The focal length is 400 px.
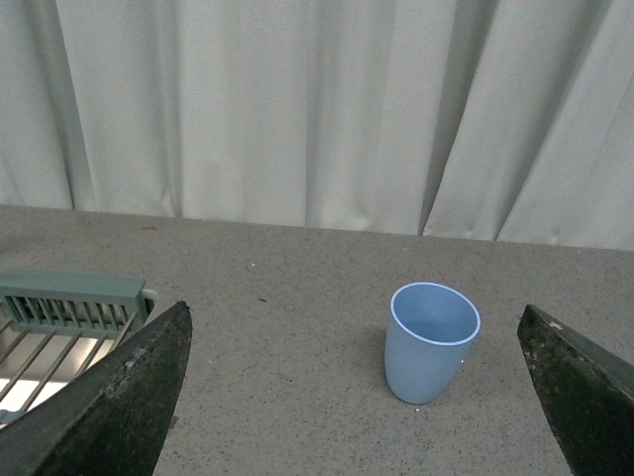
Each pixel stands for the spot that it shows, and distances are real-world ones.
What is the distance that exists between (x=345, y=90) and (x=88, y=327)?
0.458m

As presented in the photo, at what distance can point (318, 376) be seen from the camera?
0.414 m

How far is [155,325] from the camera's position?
0.086 metres

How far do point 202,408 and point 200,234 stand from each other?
12.36 inches

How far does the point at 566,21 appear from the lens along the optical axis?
0.490m

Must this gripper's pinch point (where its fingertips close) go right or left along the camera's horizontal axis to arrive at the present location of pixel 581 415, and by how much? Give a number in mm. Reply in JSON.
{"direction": "right", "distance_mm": 43}

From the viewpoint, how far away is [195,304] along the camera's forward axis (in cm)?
49.4

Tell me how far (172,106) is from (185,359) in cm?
55.9

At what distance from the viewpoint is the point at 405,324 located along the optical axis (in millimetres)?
405

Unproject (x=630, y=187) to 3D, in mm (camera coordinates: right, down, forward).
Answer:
(477, -85, 595)

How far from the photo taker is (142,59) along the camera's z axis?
21.31 inches

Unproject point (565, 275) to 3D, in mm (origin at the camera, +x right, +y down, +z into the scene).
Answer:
(376, 47, 593)

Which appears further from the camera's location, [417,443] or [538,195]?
[538,195]

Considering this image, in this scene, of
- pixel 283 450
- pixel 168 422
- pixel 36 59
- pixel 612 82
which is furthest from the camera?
pixel 36 59

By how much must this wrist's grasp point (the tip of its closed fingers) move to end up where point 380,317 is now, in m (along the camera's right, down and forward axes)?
(0.069, 0.073, 0.389)

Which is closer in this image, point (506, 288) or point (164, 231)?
point (506, 288)

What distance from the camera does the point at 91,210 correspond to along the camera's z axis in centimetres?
67.5

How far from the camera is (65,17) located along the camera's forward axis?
50.2 centimetres

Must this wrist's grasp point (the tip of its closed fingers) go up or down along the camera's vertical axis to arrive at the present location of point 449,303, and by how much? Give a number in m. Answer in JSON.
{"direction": "down", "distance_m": 0.040}

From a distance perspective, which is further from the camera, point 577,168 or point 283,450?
point 577,168

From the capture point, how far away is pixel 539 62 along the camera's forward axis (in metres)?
0.515

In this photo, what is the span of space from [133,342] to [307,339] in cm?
38.6

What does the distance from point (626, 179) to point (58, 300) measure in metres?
0.810

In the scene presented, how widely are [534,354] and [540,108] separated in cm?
57.0

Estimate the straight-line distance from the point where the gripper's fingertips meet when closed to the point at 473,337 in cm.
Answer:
26.4

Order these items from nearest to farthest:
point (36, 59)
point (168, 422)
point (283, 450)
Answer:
point (168, 422), point (283, 450), point (36, 59)

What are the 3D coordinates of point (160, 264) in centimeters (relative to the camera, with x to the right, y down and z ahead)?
(-22.1, 2.9, 56.0)
